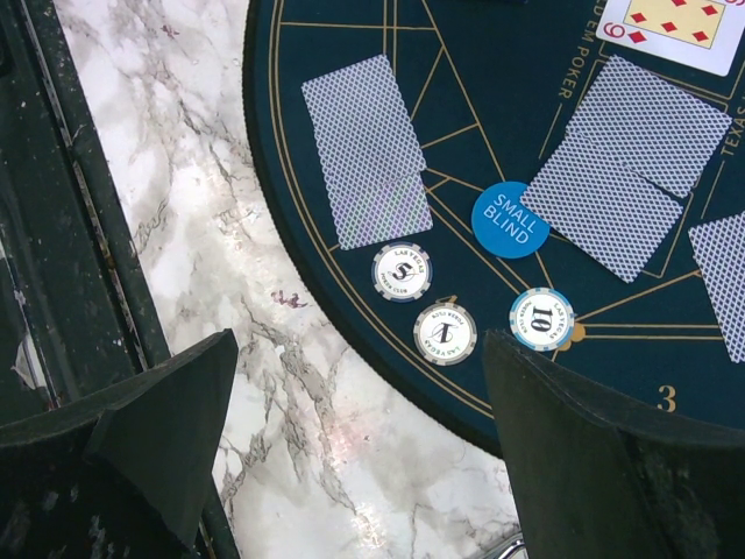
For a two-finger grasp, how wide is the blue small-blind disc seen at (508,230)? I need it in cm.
3.8 cm
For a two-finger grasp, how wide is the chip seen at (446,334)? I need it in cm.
4.0 cm
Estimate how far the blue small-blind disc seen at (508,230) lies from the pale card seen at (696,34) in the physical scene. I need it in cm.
18.2 cm
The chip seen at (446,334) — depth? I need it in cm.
29.1 cm
